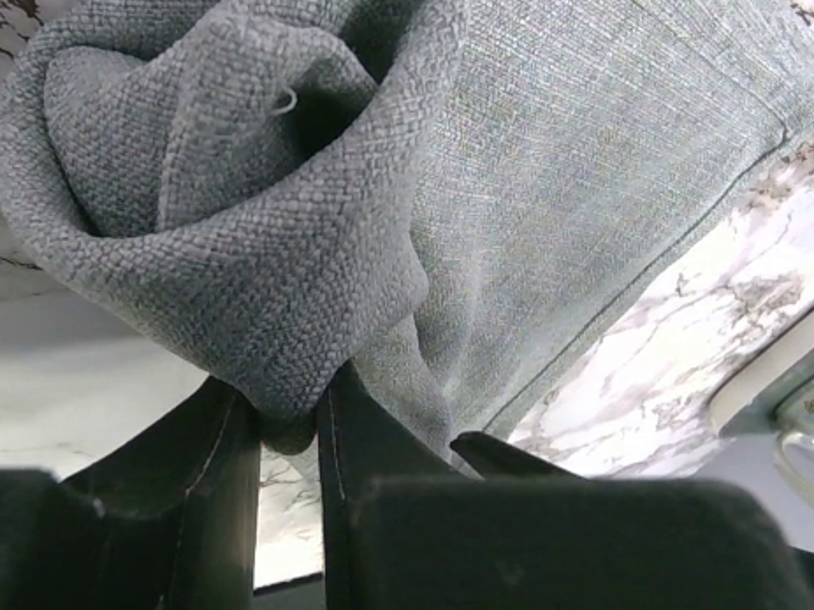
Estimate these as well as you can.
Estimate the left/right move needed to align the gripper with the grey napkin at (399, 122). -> 0.7 in to the right
